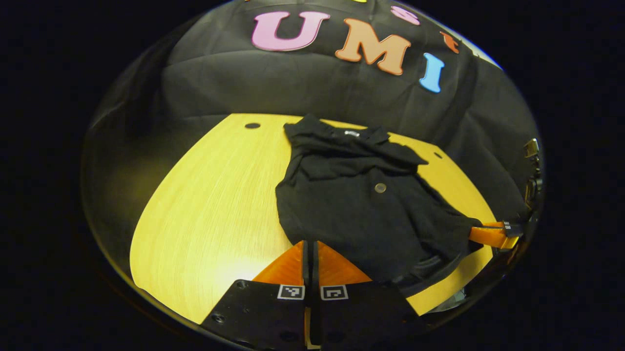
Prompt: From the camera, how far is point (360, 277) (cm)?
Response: Approx. 7.8 cm.

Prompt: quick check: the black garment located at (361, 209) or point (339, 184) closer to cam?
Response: The black garment located at (361, 209).

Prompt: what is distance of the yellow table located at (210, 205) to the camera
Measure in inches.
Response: Approx. 7.8 in.

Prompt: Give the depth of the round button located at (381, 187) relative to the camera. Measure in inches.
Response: Approx. 10.1 in.

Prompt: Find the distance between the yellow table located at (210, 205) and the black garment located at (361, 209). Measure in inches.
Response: Approx. 9.2 in.

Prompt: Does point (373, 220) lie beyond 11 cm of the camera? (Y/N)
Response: Y.

